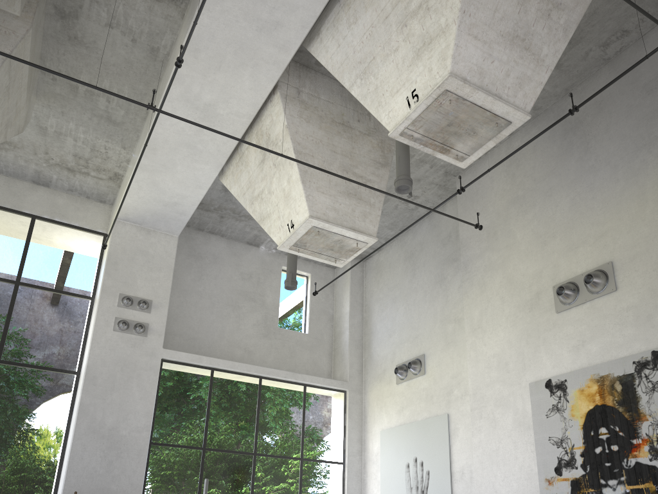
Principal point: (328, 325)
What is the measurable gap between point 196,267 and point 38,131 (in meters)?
4.39

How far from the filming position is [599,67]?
29.4 feet

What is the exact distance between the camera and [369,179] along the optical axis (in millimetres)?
9038

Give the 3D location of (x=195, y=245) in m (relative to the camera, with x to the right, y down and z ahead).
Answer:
(-3.29, -1.97, 13.87)

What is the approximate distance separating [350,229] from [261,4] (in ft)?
10.4

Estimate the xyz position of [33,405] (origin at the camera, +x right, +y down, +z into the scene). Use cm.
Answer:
(-1402, 379, 2675)

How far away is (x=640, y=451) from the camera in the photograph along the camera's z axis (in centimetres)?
711

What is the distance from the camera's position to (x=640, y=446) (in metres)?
7.13

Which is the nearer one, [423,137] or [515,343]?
[423,137]

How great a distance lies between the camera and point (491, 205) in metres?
10.6

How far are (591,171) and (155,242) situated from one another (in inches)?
346

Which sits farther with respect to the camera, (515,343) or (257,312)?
(257,312)

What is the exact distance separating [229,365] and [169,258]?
8.88 ft

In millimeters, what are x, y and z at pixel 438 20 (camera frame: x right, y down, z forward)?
(1145, -3187, 5898)

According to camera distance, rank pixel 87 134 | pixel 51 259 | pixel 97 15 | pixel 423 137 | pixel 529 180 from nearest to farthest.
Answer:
pixel 423 137, pixel 97 15, pixel 529 180, pixel 87 134, pixel 51 259

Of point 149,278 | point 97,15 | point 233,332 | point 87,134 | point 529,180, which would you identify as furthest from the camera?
point 233,332

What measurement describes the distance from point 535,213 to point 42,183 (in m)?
10.2

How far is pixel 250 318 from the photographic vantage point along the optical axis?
46.0 ft

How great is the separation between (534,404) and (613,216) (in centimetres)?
301

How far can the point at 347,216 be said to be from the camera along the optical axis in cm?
857

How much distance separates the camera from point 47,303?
29731 millimetres

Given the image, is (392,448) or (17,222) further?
(17,222)

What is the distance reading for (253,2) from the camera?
722 cm
